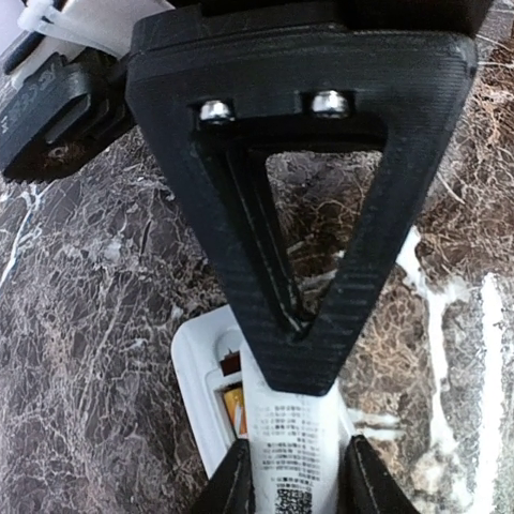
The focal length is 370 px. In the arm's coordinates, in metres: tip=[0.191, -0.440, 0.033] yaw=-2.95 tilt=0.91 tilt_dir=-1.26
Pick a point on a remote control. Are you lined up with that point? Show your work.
Remote control: at (202, 364)
Going straight down, the gripper lands at: (300, 453)
Offset right in the picture ≈ -0.031 m
Offset up in the picture ≈ 0.027 m
Picture right, in the arm's axes = (cos(yaw), sin(yaw)) = (cos(-2.95), sin(-2.95)) = (-0.982, -0.190)
Picture up, in the arm's axes = (-sin(yaw), cos(yaw)) = (0.190, -0.982)
Move = offset right × picture right + offset up × picture up = -0.031 × (-0.982, -0.190) + 0.027 × (0.190, -0.982) = (0.036, -0.021) m
New position = tip + move = (0.191, -0.440) + (0.036, -0.021) = (0.227, -0.461) m
Distance to move = √(0.036² + (-0.021)²) = 0.042 m
Lined up (within 0.02 m)? 0.042 ≥ 0.02, so no
